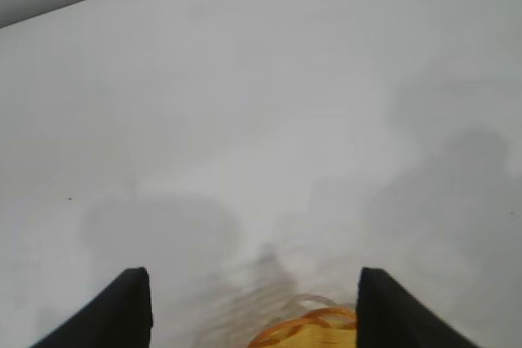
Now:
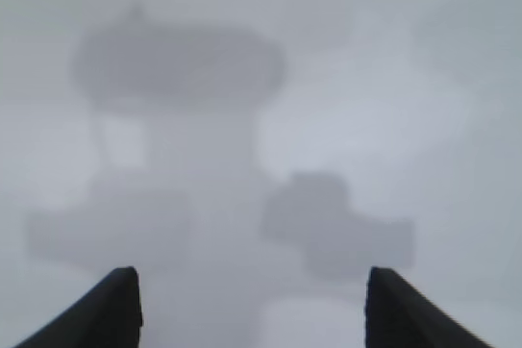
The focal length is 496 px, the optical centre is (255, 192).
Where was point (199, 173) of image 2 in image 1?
out of view
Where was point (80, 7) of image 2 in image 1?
out of view
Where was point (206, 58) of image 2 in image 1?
out of view
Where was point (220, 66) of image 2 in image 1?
out of view
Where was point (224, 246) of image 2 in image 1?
out of view
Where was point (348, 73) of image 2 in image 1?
[3, 303]
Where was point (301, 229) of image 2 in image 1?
out of view
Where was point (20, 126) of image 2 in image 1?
out of view
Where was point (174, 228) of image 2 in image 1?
out of view
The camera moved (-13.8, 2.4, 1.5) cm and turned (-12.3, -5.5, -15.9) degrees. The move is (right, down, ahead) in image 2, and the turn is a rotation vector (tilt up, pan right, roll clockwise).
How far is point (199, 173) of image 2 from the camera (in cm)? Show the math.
Same point in image 1: out of view, so can't triangulate
Estimated depth ≈ 22.8 cm
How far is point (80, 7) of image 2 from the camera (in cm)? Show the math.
Same point in image 1: out of view, so can't triangulate
Estimated depth ≈ 22.8 cm
